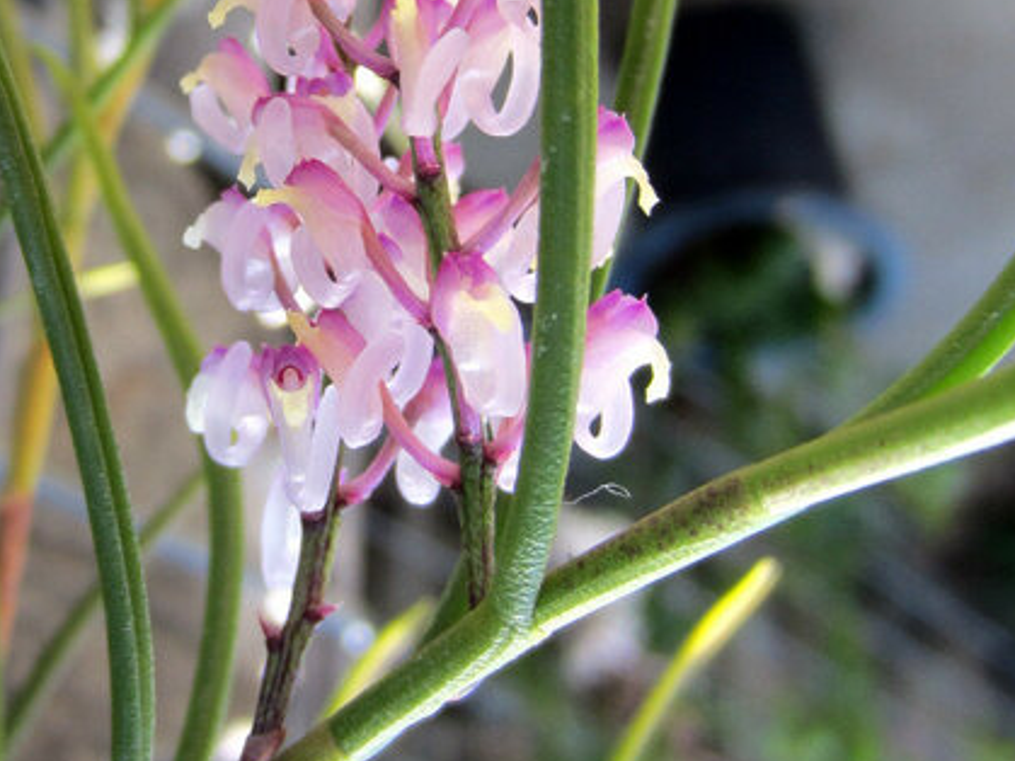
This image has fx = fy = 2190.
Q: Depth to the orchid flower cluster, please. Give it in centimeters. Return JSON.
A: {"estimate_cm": 12.6}
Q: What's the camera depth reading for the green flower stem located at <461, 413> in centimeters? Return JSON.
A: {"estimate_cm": 11.9}
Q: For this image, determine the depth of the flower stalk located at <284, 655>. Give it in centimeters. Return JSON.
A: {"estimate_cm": 12.2}
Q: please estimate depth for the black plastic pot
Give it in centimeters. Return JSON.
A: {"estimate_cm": 63.4}
